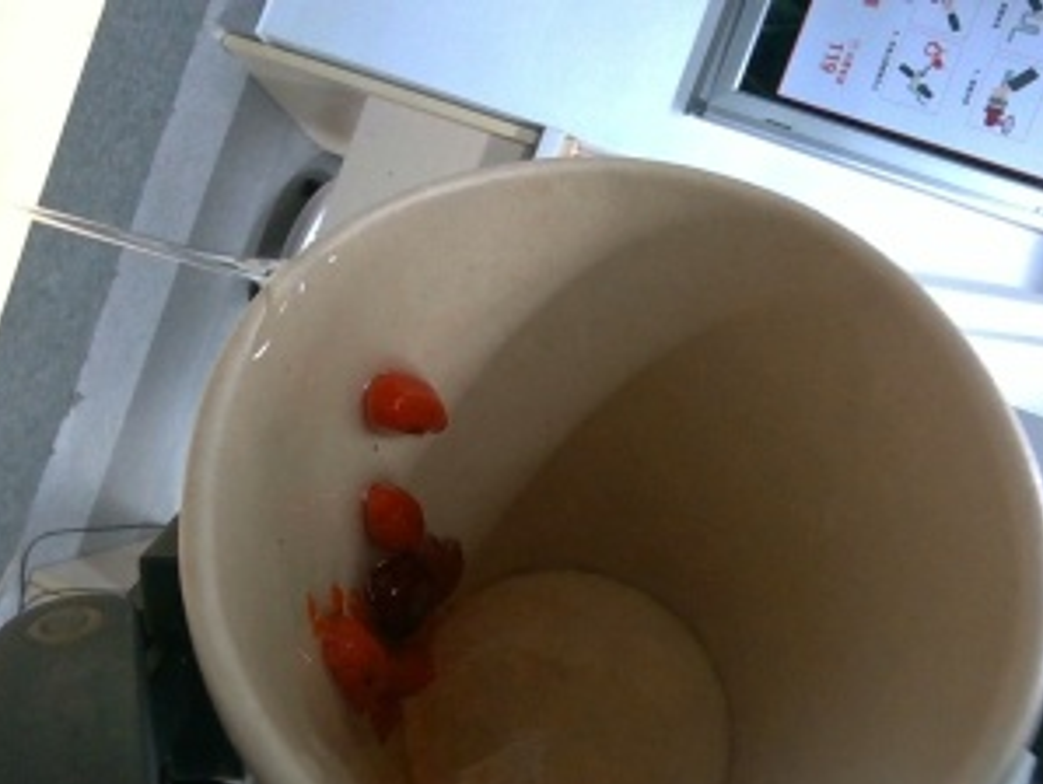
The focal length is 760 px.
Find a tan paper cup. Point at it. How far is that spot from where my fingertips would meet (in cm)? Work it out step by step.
Where the fingertips would meet: at (555, 463), depth: about 11.2 cm
Tan paper cup: at (729, 439), depth: about 11.4 cm
Ahead = object depth - fingertip depth = 11.4 - 11.2 = 0.2 cm
Right of the fingertips: about 2.6 cm
Down from the fingertips: about -0.4 cm
Distance = sqrt(ahead^2 + right^2 + down^2) = sqrt(0.2^2 + 2.6^2 + (-0.4)^2) = 2.6 cm
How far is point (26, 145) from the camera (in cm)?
39.9
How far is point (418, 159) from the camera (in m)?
1.47
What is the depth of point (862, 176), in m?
1.40
